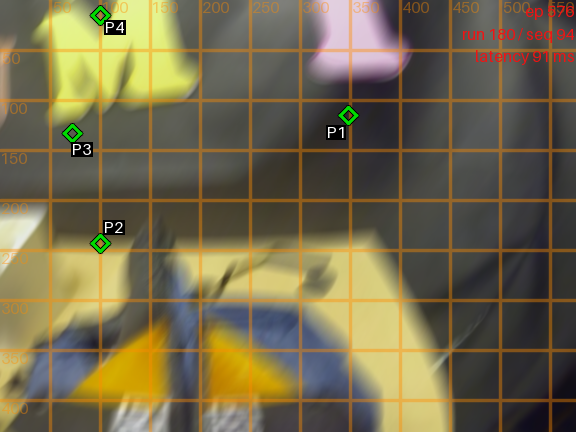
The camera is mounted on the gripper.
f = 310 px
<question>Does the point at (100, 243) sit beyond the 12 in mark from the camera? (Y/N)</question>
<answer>Y.</answer>
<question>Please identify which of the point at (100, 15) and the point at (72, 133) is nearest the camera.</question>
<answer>The point at (100, 15).</answer>
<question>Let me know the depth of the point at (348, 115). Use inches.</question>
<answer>19.3 in.</answer>
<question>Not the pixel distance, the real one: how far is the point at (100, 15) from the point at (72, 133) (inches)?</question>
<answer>12.2 in.</answer>
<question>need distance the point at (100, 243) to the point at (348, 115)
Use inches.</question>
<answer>24.9 in.</answer>
